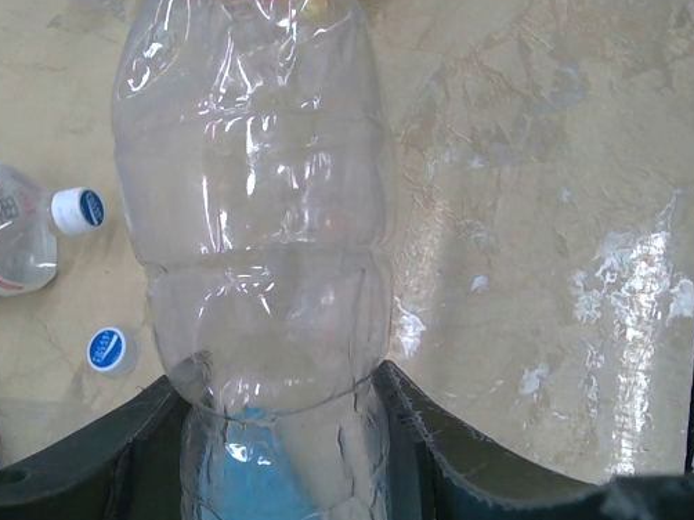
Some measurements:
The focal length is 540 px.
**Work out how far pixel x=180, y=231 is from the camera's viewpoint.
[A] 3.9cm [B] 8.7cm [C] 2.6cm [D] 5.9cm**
[B] 8.7cm

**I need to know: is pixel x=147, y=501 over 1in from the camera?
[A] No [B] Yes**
[B] Yes

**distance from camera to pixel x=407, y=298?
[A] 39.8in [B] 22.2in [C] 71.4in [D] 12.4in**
[D] 12.4in

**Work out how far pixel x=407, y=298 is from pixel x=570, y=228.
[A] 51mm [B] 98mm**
[B] 98mm

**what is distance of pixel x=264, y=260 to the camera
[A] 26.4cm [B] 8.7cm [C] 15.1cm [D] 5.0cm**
[B] 8.7cm

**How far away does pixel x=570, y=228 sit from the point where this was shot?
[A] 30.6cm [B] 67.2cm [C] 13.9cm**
[A] 30.6cm

